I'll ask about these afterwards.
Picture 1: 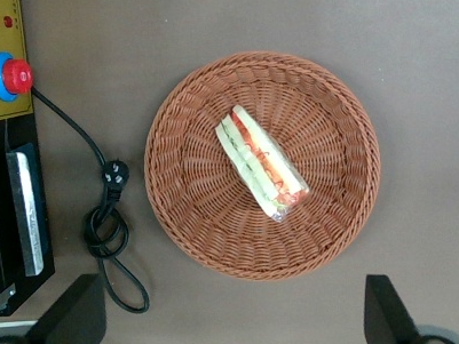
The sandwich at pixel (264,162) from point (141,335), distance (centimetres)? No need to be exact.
Somewhere around 36 cm.
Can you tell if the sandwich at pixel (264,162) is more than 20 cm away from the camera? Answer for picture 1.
Yes
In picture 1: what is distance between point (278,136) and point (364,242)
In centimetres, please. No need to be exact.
They're about 20 cm apart.
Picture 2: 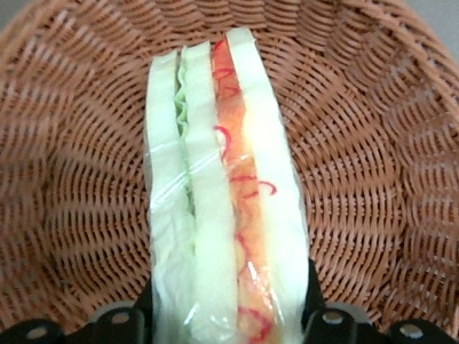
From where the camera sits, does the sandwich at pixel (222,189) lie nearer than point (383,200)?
Yes
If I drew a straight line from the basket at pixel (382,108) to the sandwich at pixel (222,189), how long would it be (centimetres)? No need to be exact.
~14 cm
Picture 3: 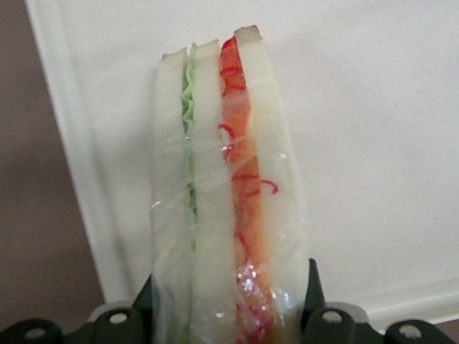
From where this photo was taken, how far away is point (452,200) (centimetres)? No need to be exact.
25 cm from the camera.
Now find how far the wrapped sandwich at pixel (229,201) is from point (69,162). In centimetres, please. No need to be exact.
It comes to 13 cm.
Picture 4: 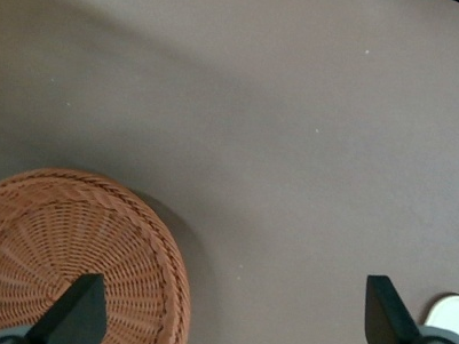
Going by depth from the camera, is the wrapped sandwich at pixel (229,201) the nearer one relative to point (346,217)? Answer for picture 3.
Yes
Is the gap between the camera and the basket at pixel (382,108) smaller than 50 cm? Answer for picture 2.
Yes
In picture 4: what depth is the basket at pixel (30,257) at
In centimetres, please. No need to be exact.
That's 54 cm.
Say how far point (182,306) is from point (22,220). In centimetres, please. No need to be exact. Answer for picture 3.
Close to 16 cm.
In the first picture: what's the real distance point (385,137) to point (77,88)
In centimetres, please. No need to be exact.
Best guess: 42 cm.
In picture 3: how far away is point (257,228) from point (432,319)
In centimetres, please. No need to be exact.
About 18 cm apart.
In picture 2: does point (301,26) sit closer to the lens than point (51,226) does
Yes
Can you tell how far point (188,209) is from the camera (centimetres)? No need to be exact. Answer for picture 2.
About 15 cm.
